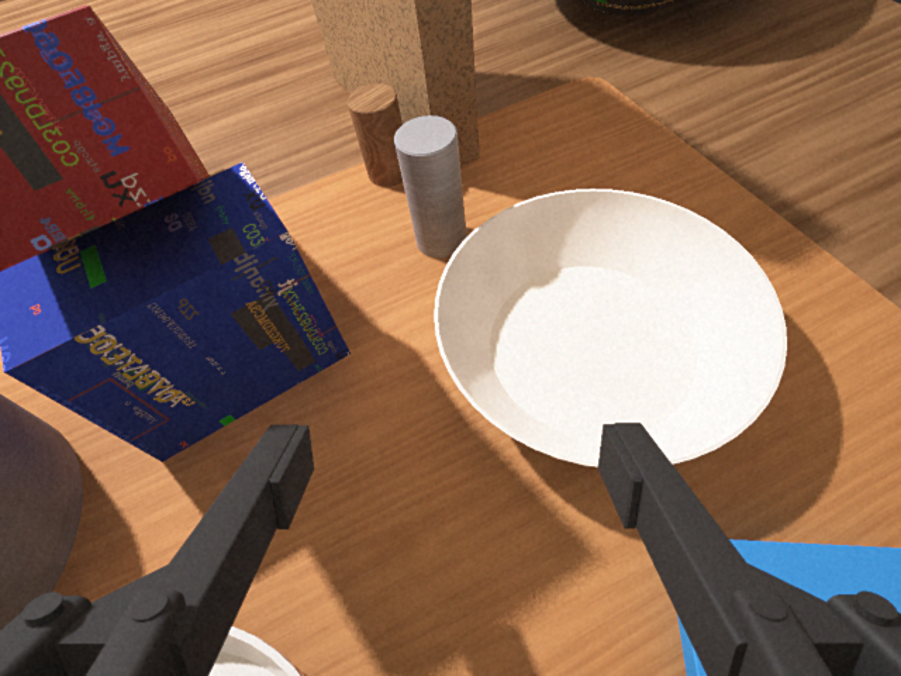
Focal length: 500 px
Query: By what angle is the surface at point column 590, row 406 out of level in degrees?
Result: roughly 0 deg
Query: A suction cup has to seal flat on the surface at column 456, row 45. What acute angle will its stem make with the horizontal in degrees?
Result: roughly 0 deg
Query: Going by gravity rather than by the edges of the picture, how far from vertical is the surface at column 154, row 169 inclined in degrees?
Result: roughly 32 deg
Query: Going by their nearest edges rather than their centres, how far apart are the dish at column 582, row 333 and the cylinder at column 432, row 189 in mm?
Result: roughly 17 mm
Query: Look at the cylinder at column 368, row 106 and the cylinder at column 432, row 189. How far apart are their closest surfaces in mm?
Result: roughly 35 mm
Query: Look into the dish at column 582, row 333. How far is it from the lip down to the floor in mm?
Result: roughly 26 mm
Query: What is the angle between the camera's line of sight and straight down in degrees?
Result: roughly 33 deg
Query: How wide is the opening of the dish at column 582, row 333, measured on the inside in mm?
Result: roughly 115 mm
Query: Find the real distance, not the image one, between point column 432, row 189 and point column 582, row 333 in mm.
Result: roughly 83 mm
